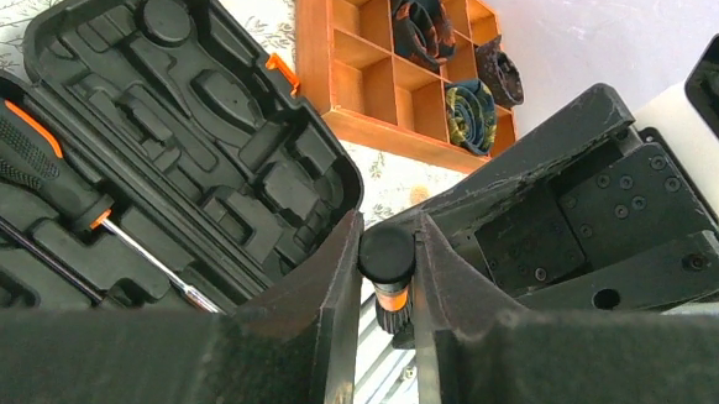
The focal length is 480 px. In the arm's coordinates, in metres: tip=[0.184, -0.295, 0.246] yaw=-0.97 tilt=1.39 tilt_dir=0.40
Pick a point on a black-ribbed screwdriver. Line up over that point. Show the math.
Black-ribbed screwdriver: at (31, 153)
Spot straight below the gripper: (117, 295)
Offset right in the picture ~ -0.065 m
Offset up in the picture ~ 0.065 m
Picture right, in the arm's axes = (cos(yaw), sin(yaw)) = (cos(-0.97), sin(-0.97)) = (0.565, -0.825)
Picture up, in the arm's axes = (-sin(yaw), cos(yaw)) = (0.825, 0.565)
Move = offset right * picture right + offset up * picture up = -0.065 * (0.565, -0.825) + 0.065 * (0.825, 0.565) = (0.017, 0.090) m
Target = tip + move = (0.184, -0.295) + (0.017, 0.090) = (0.201, -0.205) m
Distance to move = sqrt(0.017**2 + 0.090**2) = 0.092 m
Lined up before the move (within 0.02 m)? 0.092 >= 0.02, so no
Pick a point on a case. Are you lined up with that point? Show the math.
Case: at (163, 101)
Spot straight below the gripper: (117, 295)
Offset right in the picture ~ 0.003 m
Offset up in the picture ~ 0.136 m
Picture right, in the arm's axes = (cos(yaw), sin(yaw)) = (cos(-0.97), sin(-0.97)) = (0.565, -0.825)
Picture up, in the arm's axes = (-sin(yaw), cos(yaw)) = (0.825, 0.565)
Move = offset right * picture right + offset up * picture up = 0.003 * (0.565, -0.825) + 0.136 * (0.825, 0.565) = (0.114, 0.074) m
Target = tip + move = (0.184, -0.295) + (0.114, 0.074) = (0.298, -0.221) m
Distance to move = sqrt(0.114**2 + 0.074**2) = 0.136 m
Lined up (within 0.02 m)? 0.136 >= 0.02, so no
